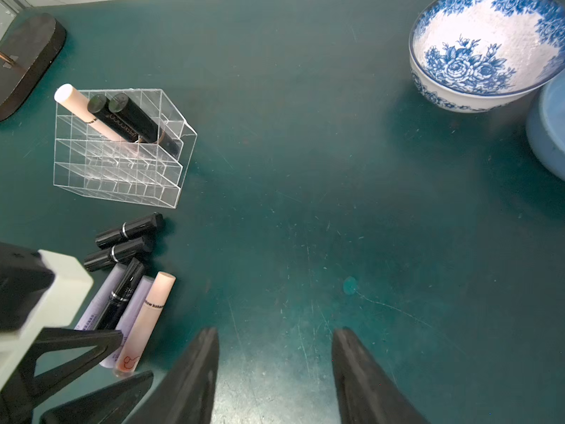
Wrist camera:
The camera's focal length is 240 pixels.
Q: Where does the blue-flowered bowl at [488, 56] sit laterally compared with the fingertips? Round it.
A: Right by 0.22 metres.
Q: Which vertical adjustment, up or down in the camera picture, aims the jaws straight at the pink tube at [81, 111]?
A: Up.
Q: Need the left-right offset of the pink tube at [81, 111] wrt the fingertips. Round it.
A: Left by 0.18 metres.
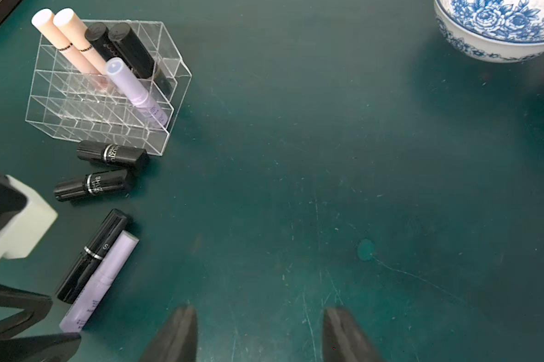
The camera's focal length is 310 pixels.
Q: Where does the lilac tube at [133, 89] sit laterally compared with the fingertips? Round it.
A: Left by 0.11 metres.
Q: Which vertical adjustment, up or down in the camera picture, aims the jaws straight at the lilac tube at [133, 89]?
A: Up.
